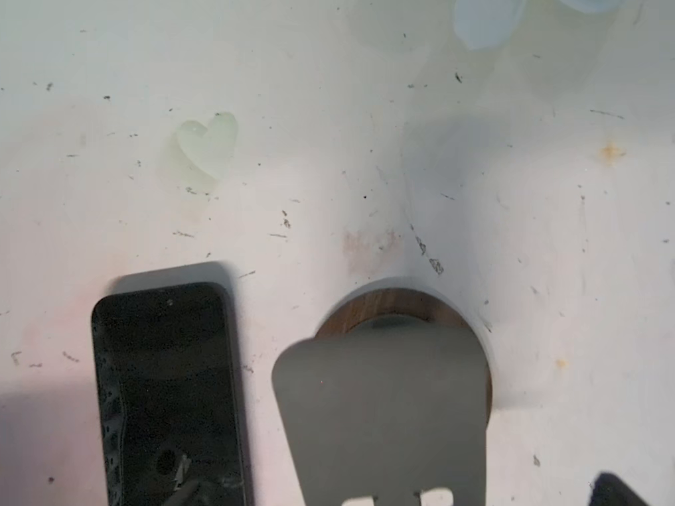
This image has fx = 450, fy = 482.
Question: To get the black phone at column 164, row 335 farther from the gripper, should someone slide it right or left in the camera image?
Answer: left

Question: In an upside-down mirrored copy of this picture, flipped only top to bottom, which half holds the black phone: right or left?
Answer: left

